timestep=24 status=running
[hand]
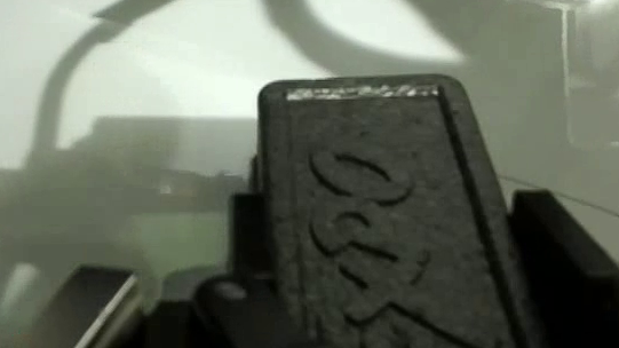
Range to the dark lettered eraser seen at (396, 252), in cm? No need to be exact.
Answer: 16 centimeters
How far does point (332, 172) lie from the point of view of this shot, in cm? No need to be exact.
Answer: 17 centimeters
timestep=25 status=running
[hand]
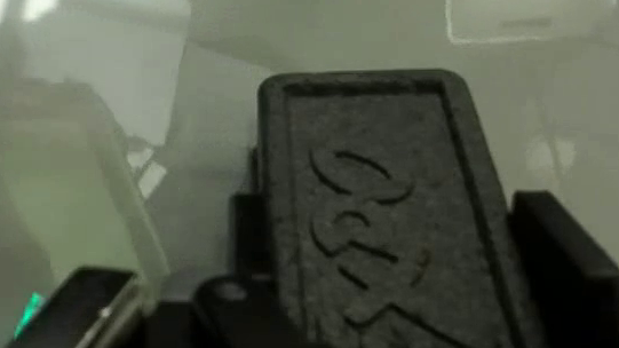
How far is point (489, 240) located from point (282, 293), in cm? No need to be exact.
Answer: 4 centimeters
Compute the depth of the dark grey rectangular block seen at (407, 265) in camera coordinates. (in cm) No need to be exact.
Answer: 15 centimeters
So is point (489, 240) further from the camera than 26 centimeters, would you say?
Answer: no
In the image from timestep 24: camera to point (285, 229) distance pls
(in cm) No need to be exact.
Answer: 16 centimeters
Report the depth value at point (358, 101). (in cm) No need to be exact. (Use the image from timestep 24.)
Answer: 18 centimeters
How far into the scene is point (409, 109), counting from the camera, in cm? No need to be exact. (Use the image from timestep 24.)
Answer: 18 centimeters
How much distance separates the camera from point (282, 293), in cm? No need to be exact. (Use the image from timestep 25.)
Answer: 15 centimeters
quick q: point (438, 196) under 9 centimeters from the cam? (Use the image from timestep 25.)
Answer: no
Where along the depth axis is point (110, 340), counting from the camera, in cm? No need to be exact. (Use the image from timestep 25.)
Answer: 11 centimeters
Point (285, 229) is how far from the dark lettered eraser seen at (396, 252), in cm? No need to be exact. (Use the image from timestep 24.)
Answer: 2 centimeters
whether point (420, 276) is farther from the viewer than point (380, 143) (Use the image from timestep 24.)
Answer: no
